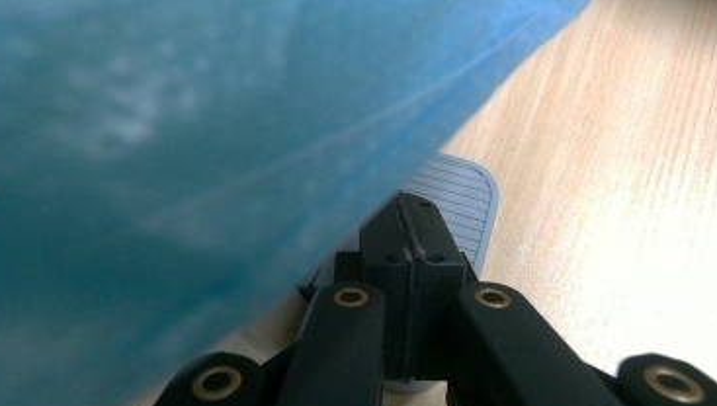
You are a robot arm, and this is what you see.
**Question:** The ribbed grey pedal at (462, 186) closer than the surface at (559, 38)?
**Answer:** yes

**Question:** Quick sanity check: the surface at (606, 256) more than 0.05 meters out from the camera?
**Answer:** yes

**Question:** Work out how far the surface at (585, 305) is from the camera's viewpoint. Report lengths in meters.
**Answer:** 0.111 meters, roughly.

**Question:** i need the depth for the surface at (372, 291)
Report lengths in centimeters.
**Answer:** It's 7.1 centimeters away.

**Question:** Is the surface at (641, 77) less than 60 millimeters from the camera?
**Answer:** no

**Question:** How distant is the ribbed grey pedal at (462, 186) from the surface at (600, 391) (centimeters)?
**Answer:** Around 8.8 centimeters, point to point.

